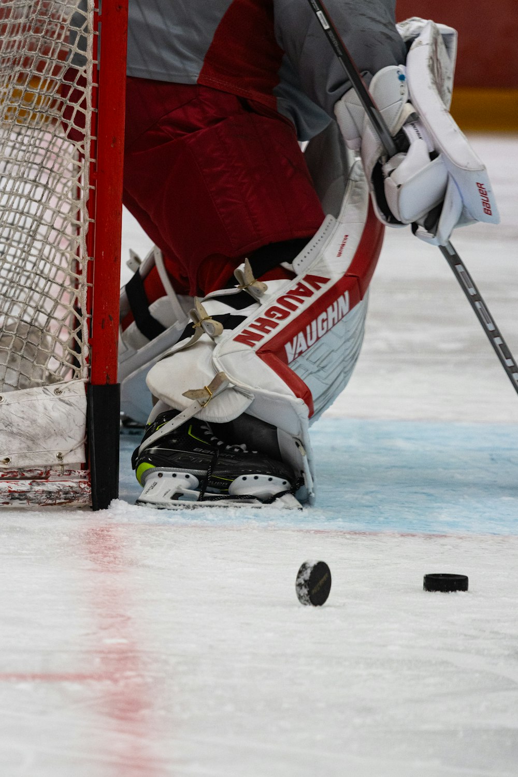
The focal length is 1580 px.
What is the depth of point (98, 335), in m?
2.80
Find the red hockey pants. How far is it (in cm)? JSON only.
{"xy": [212, 180], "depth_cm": 299.9}
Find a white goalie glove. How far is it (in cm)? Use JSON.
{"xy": [428, 138], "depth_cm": 293.1}
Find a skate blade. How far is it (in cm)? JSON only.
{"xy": [237, 495], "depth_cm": 287.5}
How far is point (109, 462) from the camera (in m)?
2.81
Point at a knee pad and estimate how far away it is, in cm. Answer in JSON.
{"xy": [147, 332], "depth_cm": 363.3}
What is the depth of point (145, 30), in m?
3.01
